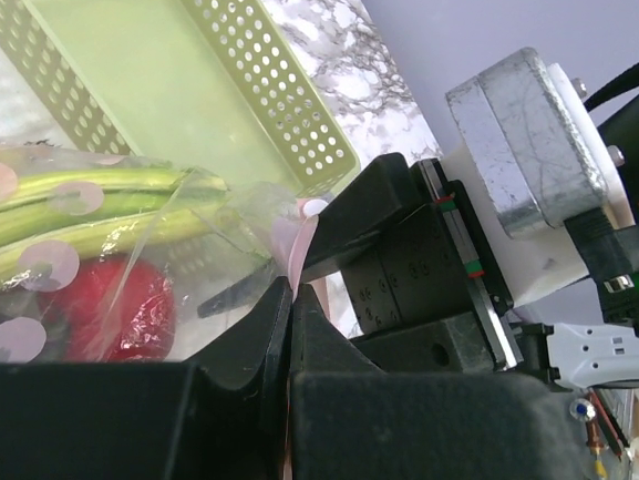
Estimate the camera's range to the surface at (x=621, y=3). Reply in plain English.
Answer: Looking through the camera, the surface at (x=621, y=3) is about 56.1 cm away.
What's the 3D distance the surface at (x=589, y=87) to the surface at (x=127, y=109)? Reply in plain English.
Answer: The surface at (x=589, y=87) and the surface at (x=127, y=109) sit about 61.0 cm from each other.
Is the surface at (x=411, y=98) nearer to the camera than the surface at (x=562, y=254), or the other way round? Reply in plain English.
Answer: Of the surface at (x=562, y=254) and the surface at (x=411, y=98), the camera is closer to the surface at (x=562, y=254).
Tell me which of the surface at (x=41, y=72) and the surface at (x=127, y=109) is more distant from the lens. Reply in plain English.
Answer: Between the surface at (x=41, y=72) and the surface at (x=127, y=109), the greater distance from the camera belongs to the surface at (x=127, y=109).
